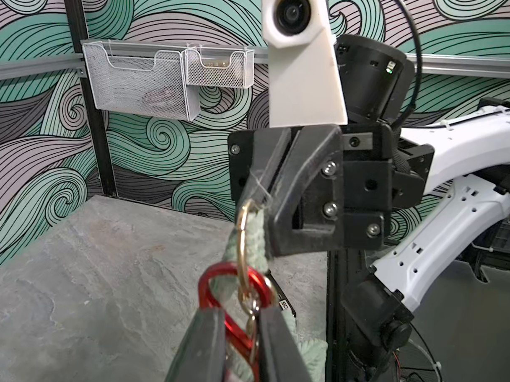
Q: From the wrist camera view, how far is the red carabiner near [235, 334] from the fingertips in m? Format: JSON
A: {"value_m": 0.011}
